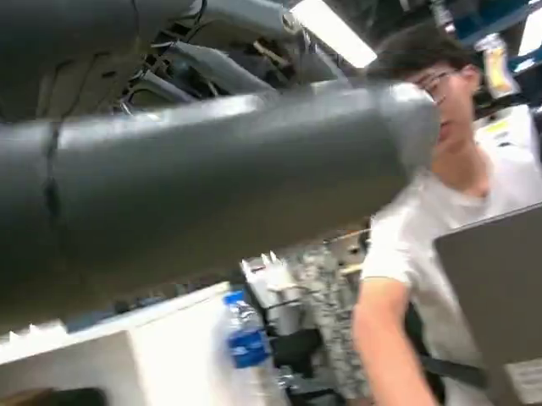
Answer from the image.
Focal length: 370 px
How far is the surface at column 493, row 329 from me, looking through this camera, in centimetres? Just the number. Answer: 23.0
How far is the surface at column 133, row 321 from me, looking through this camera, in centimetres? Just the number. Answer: 51.3
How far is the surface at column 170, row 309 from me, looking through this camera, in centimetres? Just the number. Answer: 55.6
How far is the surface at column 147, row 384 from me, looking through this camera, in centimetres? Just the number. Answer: 48.3
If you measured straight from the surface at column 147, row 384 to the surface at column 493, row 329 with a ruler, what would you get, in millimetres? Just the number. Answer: 427
